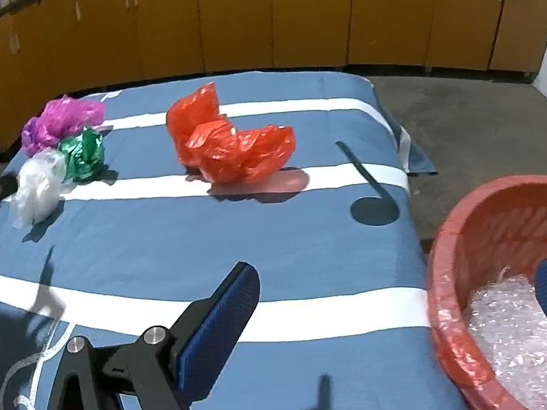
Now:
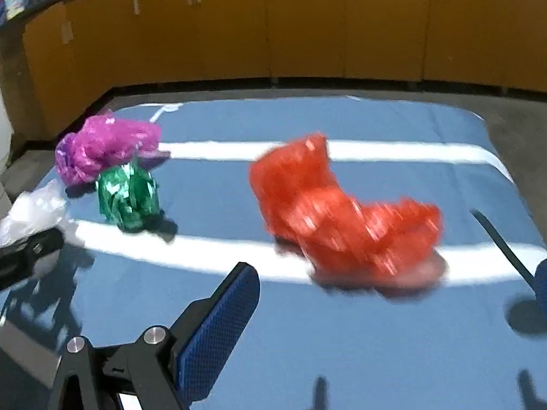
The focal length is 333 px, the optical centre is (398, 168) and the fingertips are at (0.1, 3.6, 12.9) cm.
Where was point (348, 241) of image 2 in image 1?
[226, 154]
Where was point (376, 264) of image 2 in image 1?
[249, 173]
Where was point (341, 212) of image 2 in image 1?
[222, 134]
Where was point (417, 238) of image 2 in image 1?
[278, 152]
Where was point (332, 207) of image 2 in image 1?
[216, 132]
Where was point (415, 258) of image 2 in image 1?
[277, 167]
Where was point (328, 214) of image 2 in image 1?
[212, 135]
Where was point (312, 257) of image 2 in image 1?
[205, 172]
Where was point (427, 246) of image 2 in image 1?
[285, 157]
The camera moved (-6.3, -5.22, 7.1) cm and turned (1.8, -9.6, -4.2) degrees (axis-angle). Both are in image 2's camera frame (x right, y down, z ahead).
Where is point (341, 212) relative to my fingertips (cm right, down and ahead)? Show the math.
Match in image 1: (222, 134)
Lens distortion: too large to triangulate
Estimated depth ≈ 17.9 cm
Right of the camera = (x - centre x) × depth / focal length = (341 - 398) × 17.9 / 333 = -3.1 cm
Down from the camera = (y - centre y) × depth / focal length = (212 - 168) × 17.9 / 333 = 2.4 cm
From the fingertips = (right, down, depth) - fingertips = (-3.1, 2.4, 17.9) - (0.1, 3.6, 12.9) = (-3.2, -1.2, 5.0) cm
Between the fingers? no
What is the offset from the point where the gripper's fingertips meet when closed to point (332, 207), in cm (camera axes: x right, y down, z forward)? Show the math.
Match in image 1: (216, 132)
Lens distortion: too large to triangulate
Estimated depth ≈ 17.9 cm
Right of the camera = (x - centre x) × depth / focal length = (332 - 398) × 17.9 / 333 = -3.5 cm
Down from the camera = (y - centre y) × depth / focal length = (207 - 168) × 17.9 / 333 = 2.1 cm
From the fingertips = (right, down, depth) - fingertips = (-3.5, 2.1, 17.9) - (0.1, 3.6, 12.9) = (-3.6, -1.5, 5.0) cm
Between the fingers? no
